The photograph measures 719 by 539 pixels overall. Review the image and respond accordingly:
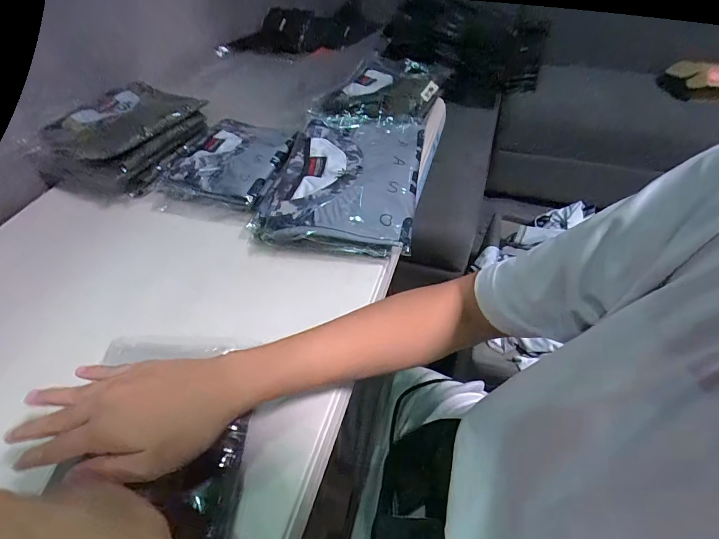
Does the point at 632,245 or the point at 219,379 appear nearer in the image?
the point at 632,245

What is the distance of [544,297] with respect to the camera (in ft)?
0.958

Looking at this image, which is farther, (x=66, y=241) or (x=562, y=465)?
(x=66, y=241)

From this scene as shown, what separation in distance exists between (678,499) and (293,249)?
0.437m

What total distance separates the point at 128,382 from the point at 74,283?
1.416 feet

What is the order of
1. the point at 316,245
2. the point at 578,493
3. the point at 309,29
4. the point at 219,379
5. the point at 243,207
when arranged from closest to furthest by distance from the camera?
the point at 578,493 < the point at 219,379 < the point at 316,245 < the point at 243,207 < the point at 309,29

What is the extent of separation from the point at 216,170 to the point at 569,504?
59.9cm

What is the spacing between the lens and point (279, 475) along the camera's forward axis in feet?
1.152

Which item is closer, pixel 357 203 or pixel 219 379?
pixel 219 379

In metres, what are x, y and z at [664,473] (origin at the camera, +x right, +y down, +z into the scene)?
(0.164, 0.109, 0.198)

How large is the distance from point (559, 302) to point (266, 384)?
0.814 feet

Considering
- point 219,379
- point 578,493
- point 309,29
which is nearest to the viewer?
point 578,493

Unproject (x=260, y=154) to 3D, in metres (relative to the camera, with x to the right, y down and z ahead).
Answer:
(-0.164, -0.191, 0.614)

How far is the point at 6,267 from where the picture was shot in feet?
1.927

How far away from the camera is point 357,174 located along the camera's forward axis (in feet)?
1.745

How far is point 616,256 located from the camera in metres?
0.246

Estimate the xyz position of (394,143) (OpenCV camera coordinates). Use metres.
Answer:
(0.055, -0.196, 0.575)

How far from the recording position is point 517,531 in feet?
0.940

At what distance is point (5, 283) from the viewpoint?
0.586 meters

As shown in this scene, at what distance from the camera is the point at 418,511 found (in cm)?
42.9

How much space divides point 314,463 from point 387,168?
15.25 inches

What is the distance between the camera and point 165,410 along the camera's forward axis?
28.9 centimetres
